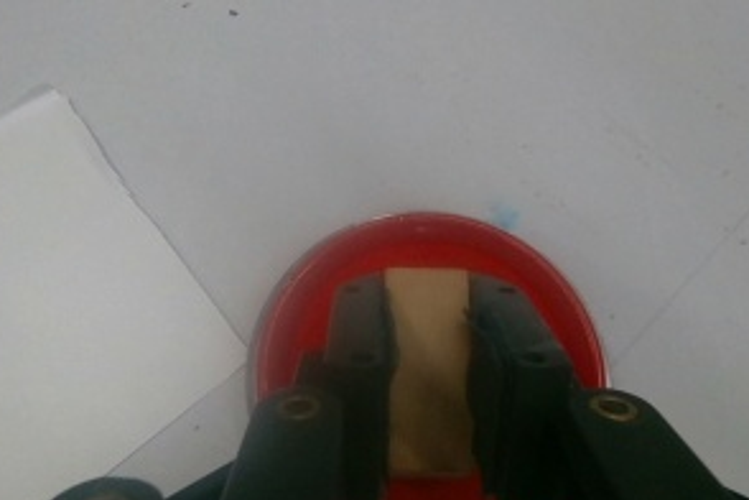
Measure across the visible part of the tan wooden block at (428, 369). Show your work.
Actual size ≈ 3.6 cm
Edge pixels: (426, 268), (432, 477)
Size in the image = √((432 − 426)² + (477 − 268)²) = 209 px
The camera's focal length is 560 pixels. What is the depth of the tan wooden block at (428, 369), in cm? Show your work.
Distance from the camera = focal length × actual size / size in the image = 560 × 3.6 / 209 = 9.6 cm
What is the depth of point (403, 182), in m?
0.15
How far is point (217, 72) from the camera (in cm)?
16.8
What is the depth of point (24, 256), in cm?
14.3
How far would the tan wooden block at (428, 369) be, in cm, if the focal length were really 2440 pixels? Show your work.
Distance from the camera = focal length × actual size / size in the image = 2440 × 3.6 / 209 = 42.0 cm
